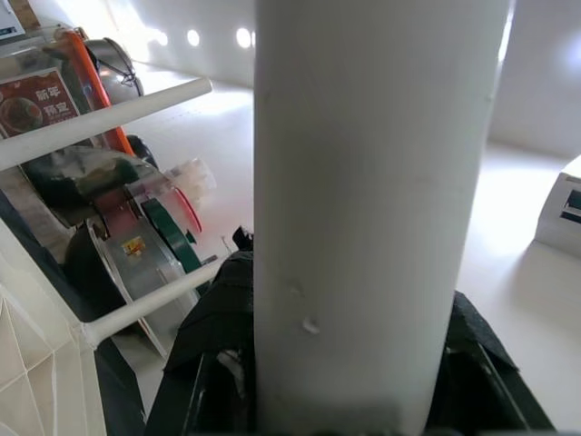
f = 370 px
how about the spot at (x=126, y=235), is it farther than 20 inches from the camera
Yes.
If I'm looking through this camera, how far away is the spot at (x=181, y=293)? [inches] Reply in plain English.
Somewhere near 29.1 inches.
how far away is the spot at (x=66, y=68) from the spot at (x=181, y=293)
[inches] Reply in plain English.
Close to 28.8 inches.
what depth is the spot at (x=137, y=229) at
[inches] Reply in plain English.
Its depth is about 42.1 inches.
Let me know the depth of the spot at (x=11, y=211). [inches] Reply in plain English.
That's 27.9 inches.
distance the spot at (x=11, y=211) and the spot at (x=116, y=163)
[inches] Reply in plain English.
~18.7 inches
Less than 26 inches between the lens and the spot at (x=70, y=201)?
No.
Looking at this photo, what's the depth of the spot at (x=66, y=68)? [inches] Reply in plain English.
Roughly 39.4 inches.
